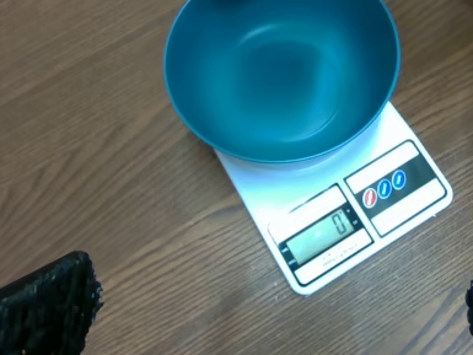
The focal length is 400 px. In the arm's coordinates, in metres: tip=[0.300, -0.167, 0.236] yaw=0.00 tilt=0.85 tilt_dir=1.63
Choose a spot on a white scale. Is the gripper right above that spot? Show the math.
White scale: at (337, 203)
Going straight down, the gripper lands at: (306, 291)
Error right in the picture: about 0.025 m
Error up in the picture: about 0.066 m
Picture right, in the arm's axes = (cos(yaw), sin(yaw)) = (cos(0.00), sin(0.00)) = (1.000, 0.000)
Picture up, in the arm's axes = (-sin(yaw), cos(yaw)) = (0.000, 1.000)
Move = error right * picture right + error up * picture up = 0.025 * (1.000, 0.000) + 0.066 * (0.000, 1.000) = (0.025, 0.066) m
New position = tip + move = (0.300, -0.167) + (0.025, 0.066) = (0.325, -0.101) m
Length of the move = sqrt(0.025^2 + 0.066^2) = 0.071 m
Lined up (within 0.02 m)? 0.071 >= 0.02, so no
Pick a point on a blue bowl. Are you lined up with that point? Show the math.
Blue bowl: at (283, 53)
Going straight down, the gripper lands at: (306, 291)
Error right in the picture: about -0.019 m
Error up in the picture: about 0.194 m
Picture right, in the arm's axes = (cos(yaw), sin(yaw)) = (cos(0.00), sin(0.00)) = (1.000, 0.000)
Picture up, in the arm's axes = (-sin(yaw), cos(yaw)) = (0.000, 1.000)
Move = error right * picture right + error up * picture up = -0.019 * (1.000, 0.000) + 0.194 * (0.000, 1.000) = (-0.019, 0.194) m
New position = tip + move = (0.300, -0.167) + (-0.019, 0.194) = (0.281, 0.027) m
Length of the move = sqrt((-0.019)^2 + 0.194^2) = 0.195 m
Lined up (within 0.02 m)? 0.195 >= 0.02, so no
